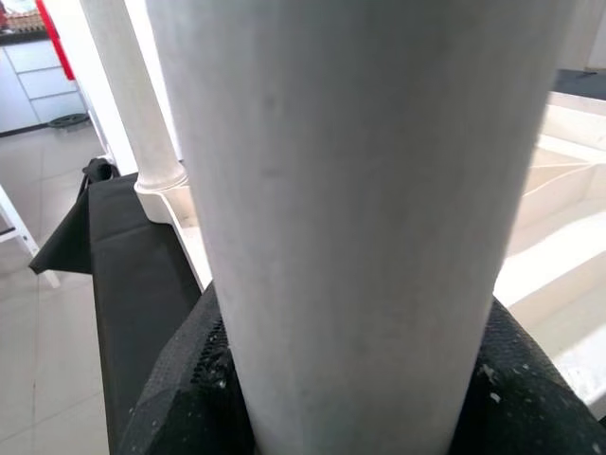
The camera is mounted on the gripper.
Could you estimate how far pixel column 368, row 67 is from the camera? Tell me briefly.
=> Pixel column 368, row 67 sits about 1.7 in away.
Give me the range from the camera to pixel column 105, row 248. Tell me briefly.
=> I'd say 14.9 in.
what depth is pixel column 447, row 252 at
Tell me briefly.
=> Its depth is about 2.1 in.
